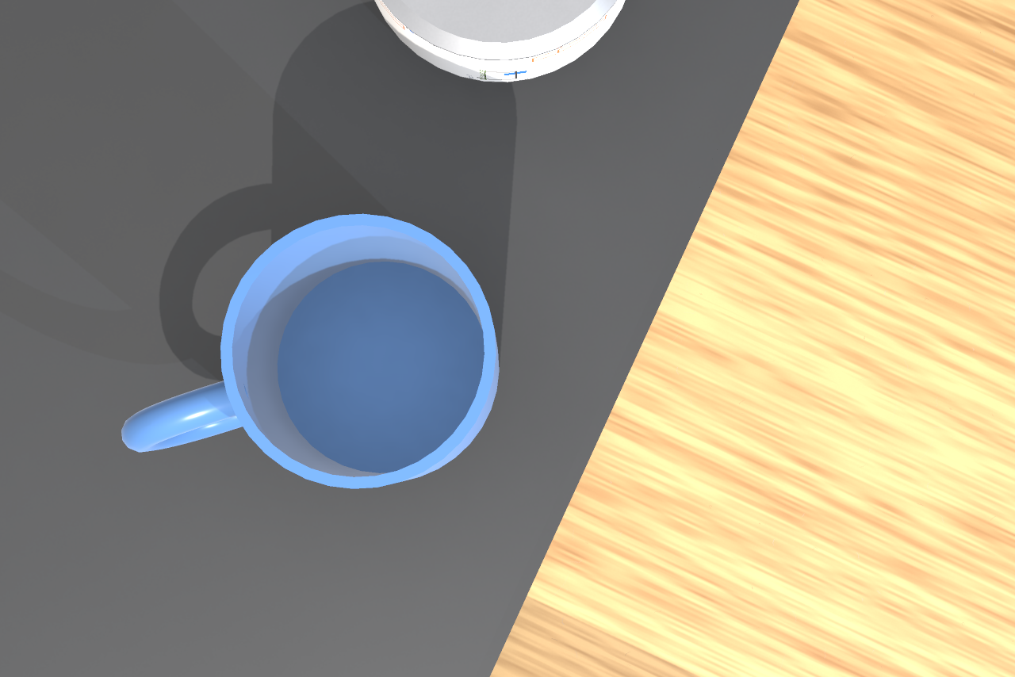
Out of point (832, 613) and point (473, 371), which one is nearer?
point (473, 371)

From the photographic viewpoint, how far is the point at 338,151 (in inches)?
18.63

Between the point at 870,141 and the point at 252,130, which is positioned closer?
the point at 252,130

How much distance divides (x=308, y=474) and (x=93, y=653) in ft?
0.402

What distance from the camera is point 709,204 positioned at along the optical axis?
91.2 centimetres

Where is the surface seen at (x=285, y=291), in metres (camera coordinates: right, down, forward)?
(-0.064, -0.014, 0.435)

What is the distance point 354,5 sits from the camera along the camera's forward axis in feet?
1.564

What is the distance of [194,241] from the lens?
1.546 feet

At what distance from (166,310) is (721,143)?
18.1 centimetres

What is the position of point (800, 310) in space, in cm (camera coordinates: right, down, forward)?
(17.6, -1.7, 90.7)

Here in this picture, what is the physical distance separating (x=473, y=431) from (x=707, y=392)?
19.88 inches

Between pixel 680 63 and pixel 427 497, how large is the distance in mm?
157

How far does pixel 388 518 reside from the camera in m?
0.465

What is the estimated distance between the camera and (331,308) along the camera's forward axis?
1.527 feet

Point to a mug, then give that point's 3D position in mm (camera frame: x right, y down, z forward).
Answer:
(346, 357), at (-50, 6, 464)

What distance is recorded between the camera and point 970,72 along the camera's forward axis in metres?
0.918

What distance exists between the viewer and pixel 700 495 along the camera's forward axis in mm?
899
